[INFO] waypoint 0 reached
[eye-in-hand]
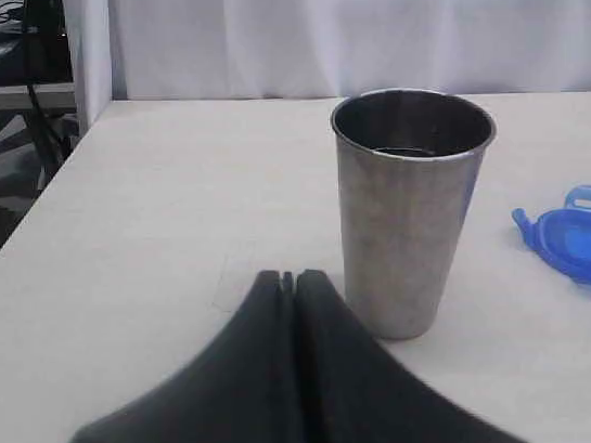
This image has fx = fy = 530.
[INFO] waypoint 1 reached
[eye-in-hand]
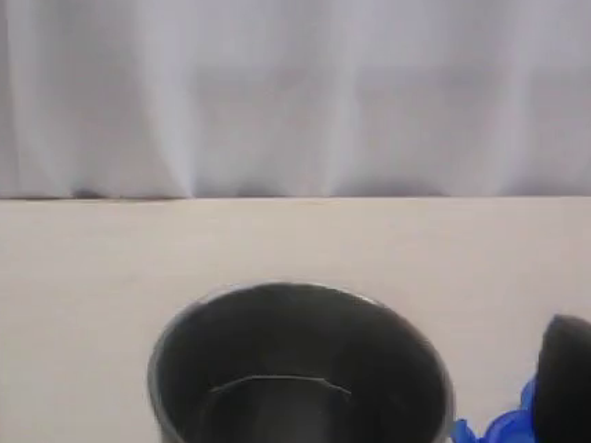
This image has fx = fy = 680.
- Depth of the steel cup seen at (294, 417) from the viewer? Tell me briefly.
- Estimated at 250 mm.
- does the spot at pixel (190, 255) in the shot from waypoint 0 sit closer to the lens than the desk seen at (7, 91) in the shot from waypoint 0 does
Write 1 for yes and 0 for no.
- 1
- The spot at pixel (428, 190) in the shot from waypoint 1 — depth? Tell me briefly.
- Depth: 626 mm.
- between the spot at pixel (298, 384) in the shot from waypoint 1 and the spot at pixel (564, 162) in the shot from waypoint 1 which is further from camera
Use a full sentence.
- The farther one is the spot at pixel (564, 162) in the shot from waypoint 1.
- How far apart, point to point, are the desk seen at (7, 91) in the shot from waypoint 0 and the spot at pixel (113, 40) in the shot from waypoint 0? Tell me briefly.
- About 222 mm, straight-line.
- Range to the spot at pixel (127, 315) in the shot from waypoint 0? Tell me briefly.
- I'd say 379 mm.
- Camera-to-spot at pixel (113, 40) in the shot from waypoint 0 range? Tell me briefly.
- 641 mm or so.
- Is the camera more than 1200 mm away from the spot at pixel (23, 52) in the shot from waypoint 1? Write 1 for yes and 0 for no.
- 0
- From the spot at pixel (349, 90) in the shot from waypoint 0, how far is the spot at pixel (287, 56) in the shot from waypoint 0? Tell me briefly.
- roughly 91 mm
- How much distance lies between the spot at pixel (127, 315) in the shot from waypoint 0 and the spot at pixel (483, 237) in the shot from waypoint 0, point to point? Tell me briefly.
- Somewhere around 281 mm.
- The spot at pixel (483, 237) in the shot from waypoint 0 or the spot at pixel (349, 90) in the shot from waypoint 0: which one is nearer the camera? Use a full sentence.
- The closer one is the spot at pixel (483, 237) in the shot from waypoint 0.
